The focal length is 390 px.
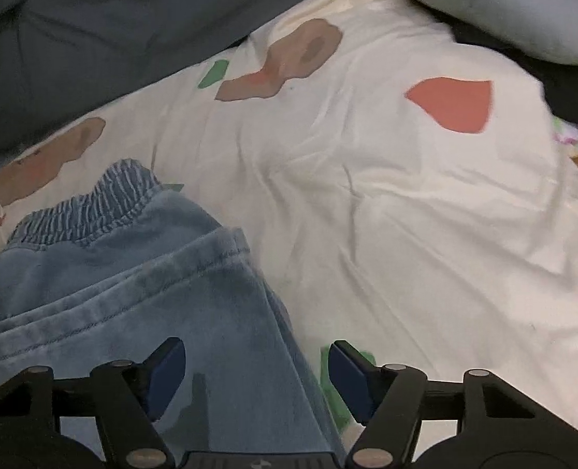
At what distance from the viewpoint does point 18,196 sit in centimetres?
39.4

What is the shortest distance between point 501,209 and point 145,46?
1.419 ft

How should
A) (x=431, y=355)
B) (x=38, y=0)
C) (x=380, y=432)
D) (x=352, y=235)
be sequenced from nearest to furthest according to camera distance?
(x=380, y=432), (x=431, y=355), (x=352, y=235), (x=38, y=0)

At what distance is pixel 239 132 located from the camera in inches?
13.81

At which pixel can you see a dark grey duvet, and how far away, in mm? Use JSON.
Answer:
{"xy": [33, 9], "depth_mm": 352}

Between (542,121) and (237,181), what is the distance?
0.825 feet

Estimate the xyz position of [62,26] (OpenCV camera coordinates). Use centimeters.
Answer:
(-28.1, -27.1, 37.5)

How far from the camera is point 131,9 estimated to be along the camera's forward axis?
0.384m

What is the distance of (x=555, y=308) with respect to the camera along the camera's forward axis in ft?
0.680

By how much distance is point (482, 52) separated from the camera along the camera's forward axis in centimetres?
29.3

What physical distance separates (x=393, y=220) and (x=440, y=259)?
0.043m

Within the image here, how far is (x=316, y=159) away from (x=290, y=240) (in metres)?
0.075

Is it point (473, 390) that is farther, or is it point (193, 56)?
point (193, 56)

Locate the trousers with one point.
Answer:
(143,282)

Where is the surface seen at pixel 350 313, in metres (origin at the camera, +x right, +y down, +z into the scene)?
(0.039, 0.049, 0.236)

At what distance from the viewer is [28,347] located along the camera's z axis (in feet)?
0.468

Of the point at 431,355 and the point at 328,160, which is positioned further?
the point at 328,160

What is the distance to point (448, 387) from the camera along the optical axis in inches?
3.16

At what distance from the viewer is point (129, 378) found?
0.087m

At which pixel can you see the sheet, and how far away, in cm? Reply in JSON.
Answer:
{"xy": [422, 226], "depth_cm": 25.5}
